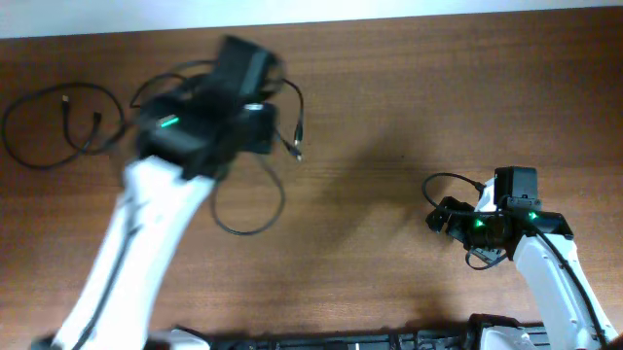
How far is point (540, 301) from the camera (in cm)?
52.7
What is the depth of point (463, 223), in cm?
76.2
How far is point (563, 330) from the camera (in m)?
0.47
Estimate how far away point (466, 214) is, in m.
0.77
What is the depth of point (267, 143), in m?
0.58
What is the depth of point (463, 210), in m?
0.76
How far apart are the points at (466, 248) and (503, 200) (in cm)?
13.3
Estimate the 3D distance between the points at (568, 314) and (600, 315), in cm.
3.3
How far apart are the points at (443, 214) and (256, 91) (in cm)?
44.7
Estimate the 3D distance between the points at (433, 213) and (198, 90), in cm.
53.5
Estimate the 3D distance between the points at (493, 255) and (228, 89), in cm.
56.1
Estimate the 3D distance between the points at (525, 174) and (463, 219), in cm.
14.0
